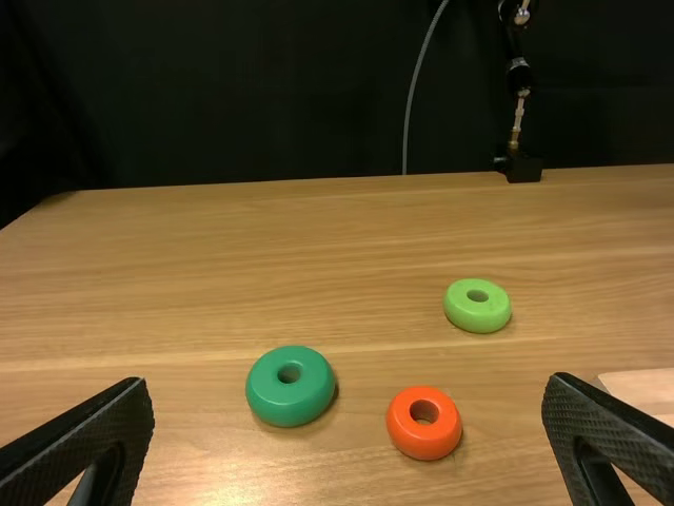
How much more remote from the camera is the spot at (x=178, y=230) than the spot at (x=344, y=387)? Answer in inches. 8.2
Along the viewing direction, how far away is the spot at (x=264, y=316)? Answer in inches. 13.7
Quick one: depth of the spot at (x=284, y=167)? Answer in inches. 28.1
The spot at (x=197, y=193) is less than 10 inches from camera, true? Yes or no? no
